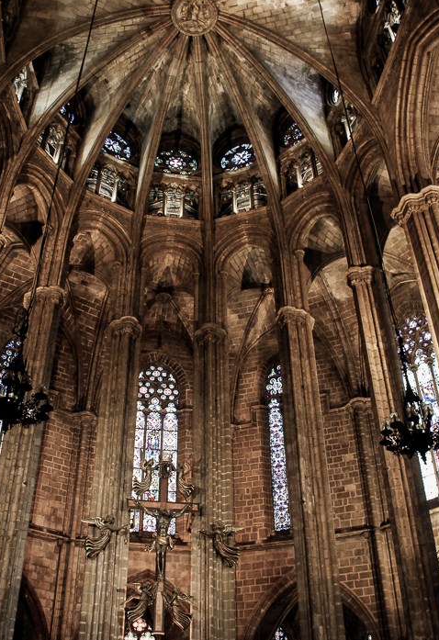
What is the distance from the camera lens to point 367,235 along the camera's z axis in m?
17.9

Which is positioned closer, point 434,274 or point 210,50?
point 434,274

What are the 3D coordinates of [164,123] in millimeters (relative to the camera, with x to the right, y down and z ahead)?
(-1826, -6552, 23411)

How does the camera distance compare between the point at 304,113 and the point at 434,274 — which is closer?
the point at 434,274

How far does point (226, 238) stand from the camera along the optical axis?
21.1 m

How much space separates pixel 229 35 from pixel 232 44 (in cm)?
27

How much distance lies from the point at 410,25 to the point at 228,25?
20.1ft

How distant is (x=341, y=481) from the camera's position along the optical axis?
2143cm

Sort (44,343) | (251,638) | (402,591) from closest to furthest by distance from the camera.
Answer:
1. (402,591)
2. (44,343)
3. (251,638)

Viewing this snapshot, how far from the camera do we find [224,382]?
1825cm

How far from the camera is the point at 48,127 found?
19753 mm

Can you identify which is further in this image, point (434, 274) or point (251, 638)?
point (251, 638)

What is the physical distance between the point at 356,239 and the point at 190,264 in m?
5.60

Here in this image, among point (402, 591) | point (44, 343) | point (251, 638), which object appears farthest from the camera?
point (251, 638)

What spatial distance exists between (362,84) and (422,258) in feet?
20.2

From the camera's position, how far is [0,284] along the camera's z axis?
2237 centimetres

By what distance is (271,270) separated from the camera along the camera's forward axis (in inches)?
814

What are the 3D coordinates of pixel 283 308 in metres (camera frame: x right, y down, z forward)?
(1.69, -0.32, 18.59)

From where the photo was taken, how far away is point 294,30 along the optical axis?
19.5 m

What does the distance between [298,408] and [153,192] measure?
9001 millimetres

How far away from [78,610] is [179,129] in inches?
608

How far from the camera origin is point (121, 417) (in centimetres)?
1702

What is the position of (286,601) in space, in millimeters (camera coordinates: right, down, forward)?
(1916, 8118, 20052)
